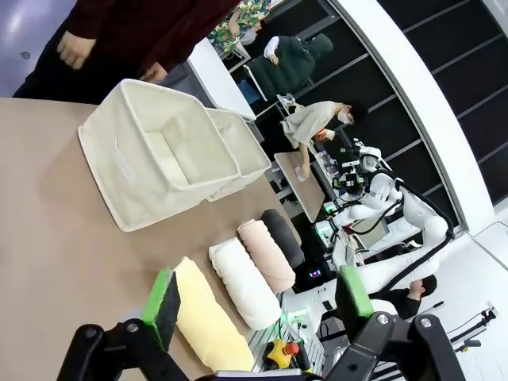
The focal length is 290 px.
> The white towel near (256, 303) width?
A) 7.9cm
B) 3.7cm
A) 7.9cm
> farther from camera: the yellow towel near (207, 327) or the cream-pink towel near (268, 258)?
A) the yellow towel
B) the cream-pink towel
B) the cream-pink towel
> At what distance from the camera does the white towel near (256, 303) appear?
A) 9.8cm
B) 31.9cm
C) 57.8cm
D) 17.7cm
C) 57.8cm
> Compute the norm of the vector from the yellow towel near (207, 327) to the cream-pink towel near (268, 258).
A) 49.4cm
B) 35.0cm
B) 35.0cm
